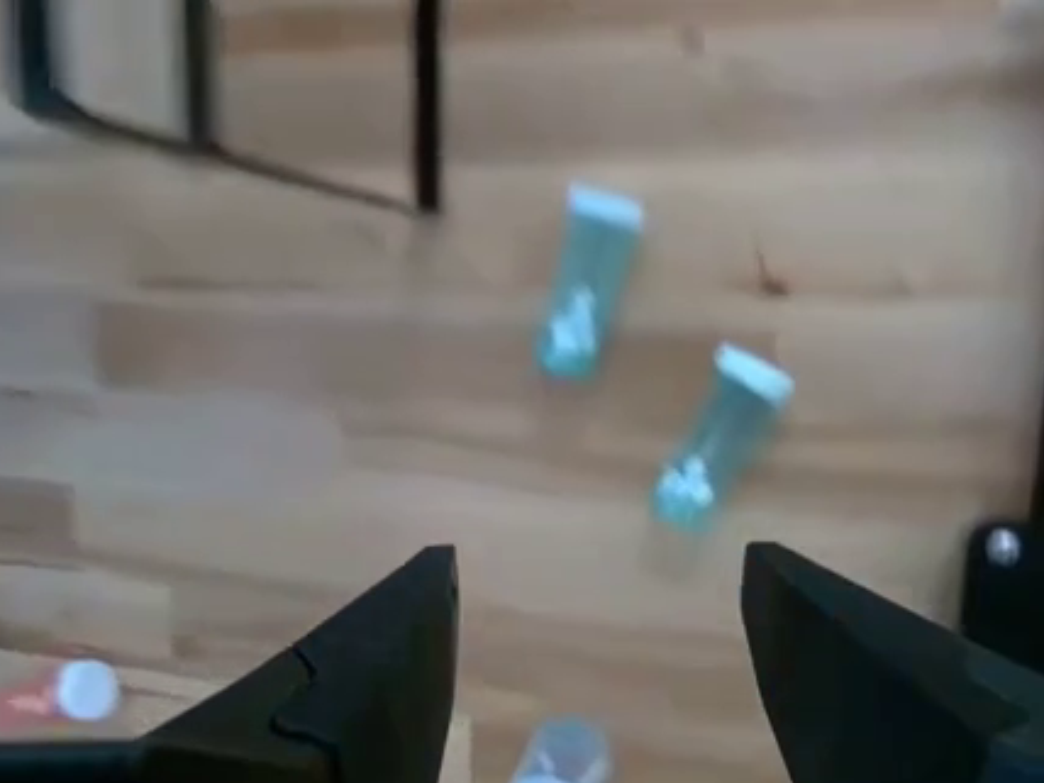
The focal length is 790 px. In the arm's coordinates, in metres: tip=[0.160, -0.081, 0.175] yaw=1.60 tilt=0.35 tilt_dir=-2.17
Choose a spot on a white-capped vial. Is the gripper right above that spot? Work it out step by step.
White-capped vial: pixel (752, 386)
Spot straight below the gripper: (715, 410)
Gap right in the picture: about 0.012 m
Gap up in the picture: about 0.010 m
Picture right, in the arm's axes = (cos(yaw), sin(yaw)) = (cos(1.60), sin(1.60)) = (-0.029, 1.000)
Picture up, in the arm's axes = (-sin(yaw), cos(yaw)) = (-1.000, -0.029)
Move = gap right * picture right + gap up * picture up = 0.012 * (-0.029, 1.000) + 0.010 * (-1.000, -0.029) = (-0.010, 0.012) m
New position = tip + move = (0.160, -0.081) + (-0.010, 0.012) = (0.150, -0.069) m
Length of the move = sqrt((-0.010)^2 + 0.012^2) = 0.016 m
Lined up (within 0.02 m)? 0.016 < 0.02, so yes
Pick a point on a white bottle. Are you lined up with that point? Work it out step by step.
White bottle: pixel (567, 759)
Spot straight below the gripper: (715, 410)
Gap right in the picture: about -0.052 m
Gap up in the picture: about -0.143 m
Picture right, in the arm's axes = (cos(yaw), sin(yaw)) = (cos(1.60), sin(1.60)) = (-0.029, 1.000)
Picture up, in the arm's axes = (-sin(yaw), cos(yaw)) = (-1.000, -0.029)
Move = gap right * picture right + gap up * picture up = -0.052 * (-0.029, 1.000) + (-0.143) * (-1.000, -0.029) = (0.145, -0.048) m
New position = tip + move = (0.160, -0.081) + (0.145, -0.048) = (0.305, -0.129) m
Length of the move = sqrt(0.145^2 + (-0.048)^2) = 0.153 m
Lined up (within 0.02 m)? 0.153 >= 0.02, so no
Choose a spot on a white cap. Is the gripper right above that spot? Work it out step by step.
White cap: pixel (86, 679)
Spot straight below the gripper: (715, 410)
Gap right in the picture: about -0.276 m
Gap up in the picture: about -0.132 m
Picture right, in the arm's axes = (cos(yaw), sin(yaw)) = (cos(1.60), sin(1.60)) = (-0.029, 1.000)
Picture up, in the arm's axes = (-sin(yaw), cos(yaw)) = (-1.000, -0.029)
Move = gap right * picture right + gap up * picture up = -0.276 * (-0.029, 1.000) + (-0.132) * (-1.000, -0.029) = (0.140, -0.272) m
New position = tip + move = (0.160, -0.081) + (0.140, -0.272) = (0.300, -0.353) m
Length of the move = sqrt(0.140^2 + (-0.272)^2) = 0.306 m
Lined up (within 0.02 m)? 0.306 >= 0.02, so no
